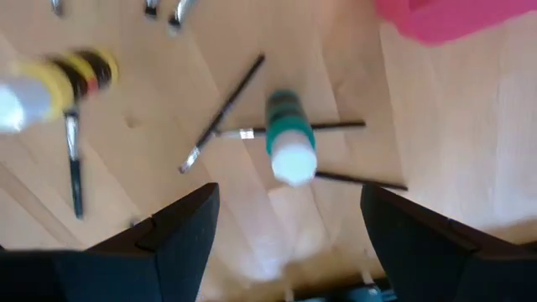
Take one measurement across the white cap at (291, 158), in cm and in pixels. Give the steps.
Actual span ≈ 2.6 cm
Edges: (271, 158), (315, 158)
Apparent span = 315 − 271 = 44 px
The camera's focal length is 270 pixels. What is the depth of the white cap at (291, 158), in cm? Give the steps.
Depth = focal length × actual span / apparent span = 270 × 2.6 / 44 = 16.0 cm
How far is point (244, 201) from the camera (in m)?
0.301
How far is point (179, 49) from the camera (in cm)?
22.5
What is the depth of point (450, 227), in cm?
6.9
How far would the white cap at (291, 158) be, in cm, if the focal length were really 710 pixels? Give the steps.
Depth = focal length × actual span / apparent span = 710 × 2.6 / 44 = 42.0 cm
